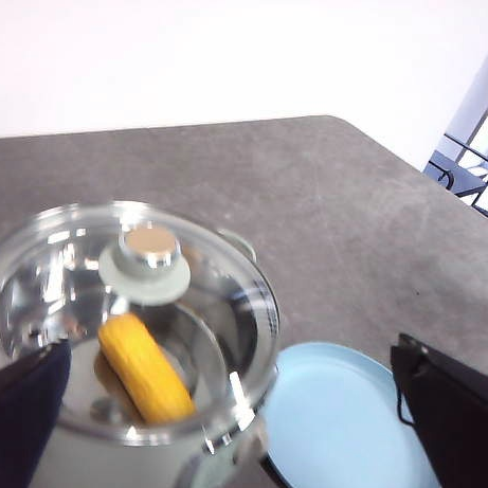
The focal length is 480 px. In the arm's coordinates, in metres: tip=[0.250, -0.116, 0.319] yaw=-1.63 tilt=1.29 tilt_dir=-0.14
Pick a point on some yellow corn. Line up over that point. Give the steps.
Yellow corn: at (146, 368)
Spot straight below the gripper: below the image
Offset right in the image ≈ -0.019 m
Offset up in the image ≈ 0.180 m
Image right, in the arm's axes = (cos(yaw), sin(yaw)) = (cos(-1.63), sin(-1.63)) = (-0.059, -0.998)
Image up, in the arm's axes = (-sin(yaw), cos(yaw)) = (0.998, -0.059)
Move = offset right * image right + offset up * image up = -0.019 * (-0.059, -0.998) + 0.180 * (0.998, -0.059) = (0.181, 0.008) m
Goal = tip + move = (0.250, -0.116) + (0.181, 0.008) = (0.431, -0.108) m
Distance to move = sqrt(0.181^2 + 0.008^2) = 0.181 m
Lined up before moving (within 0.02 m)? 0.181 >= 0.02, so no
